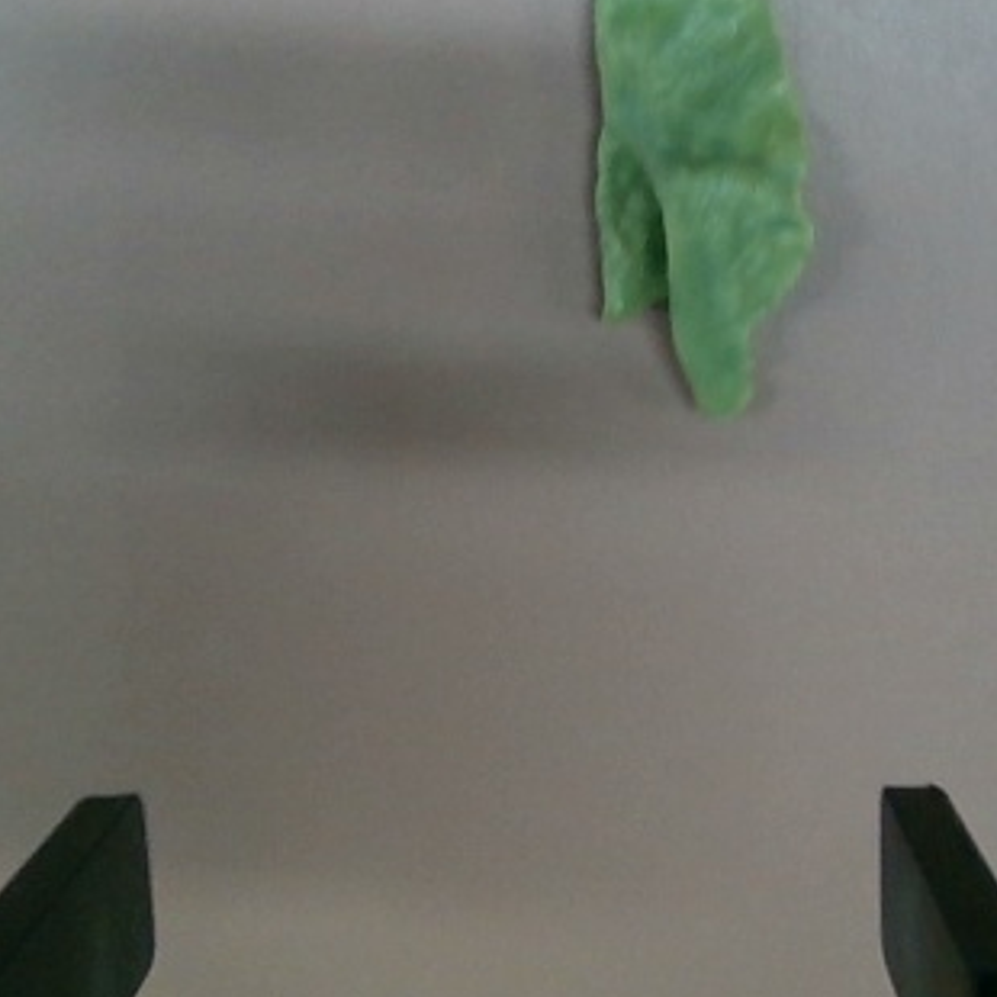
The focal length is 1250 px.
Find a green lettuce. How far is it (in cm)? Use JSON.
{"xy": [696, 197], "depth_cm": 33.8}
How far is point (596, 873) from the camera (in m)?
0.418
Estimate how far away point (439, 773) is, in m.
0.411
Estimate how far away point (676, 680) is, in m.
0.398
